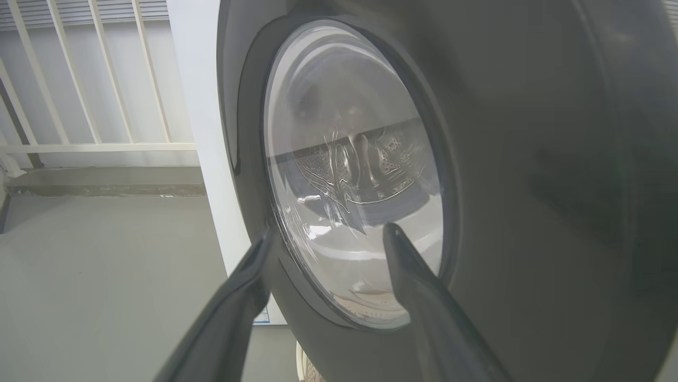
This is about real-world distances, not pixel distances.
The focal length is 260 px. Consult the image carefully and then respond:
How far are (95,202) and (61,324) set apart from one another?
2.280 ft

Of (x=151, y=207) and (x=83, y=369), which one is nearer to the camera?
(x=83, y=369)

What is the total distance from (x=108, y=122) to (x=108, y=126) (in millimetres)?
20

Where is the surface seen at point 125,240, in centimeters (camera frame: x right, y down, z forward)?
(-73.4, 19.1, 89.6)

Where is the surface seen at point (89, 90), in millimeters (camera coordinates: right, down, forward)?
(-1053, -406, 1074)

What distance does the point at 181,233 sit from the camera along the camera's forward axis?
3.086 ft

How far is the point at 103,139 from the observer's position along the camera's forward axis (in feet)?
3.85

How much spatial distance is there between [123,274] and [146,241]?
0.15 m

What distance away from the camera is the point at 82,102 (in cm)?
105.3

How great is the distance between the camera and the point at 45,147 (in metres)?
1.16

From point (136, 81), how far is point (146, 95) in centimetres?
6.3

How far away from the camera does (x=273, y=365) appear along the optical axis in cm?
54.2

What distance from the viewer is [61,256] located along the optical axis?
0.81 metres

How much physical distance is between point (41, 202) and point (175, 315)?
1052 mm

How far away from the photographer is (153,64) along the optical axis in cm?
105.0

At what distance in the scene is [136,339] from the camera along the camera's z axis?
0.58 metres

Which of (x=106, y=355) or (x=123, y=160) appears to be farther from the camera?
(x=123, y=160)

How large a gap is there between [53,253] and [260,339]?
0.80 meters

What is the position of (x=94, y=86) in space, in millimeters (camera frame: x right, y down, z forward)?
(-1026, -421, 1067)

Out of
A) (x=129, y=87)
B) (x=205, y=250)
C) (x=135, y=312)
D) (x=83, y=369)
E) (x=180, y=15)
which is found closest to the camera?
(x=180, y=15)

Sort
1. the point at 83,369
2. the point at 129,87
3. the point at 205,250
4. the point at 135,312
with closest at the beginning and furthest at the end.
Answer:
the point at 83,369 < the point at 135,312 < the point at 205,250 < the point at 129,87

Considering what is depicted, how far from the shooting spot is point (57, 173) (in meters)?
1.24

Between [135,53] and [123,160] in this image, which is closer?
[135,53]
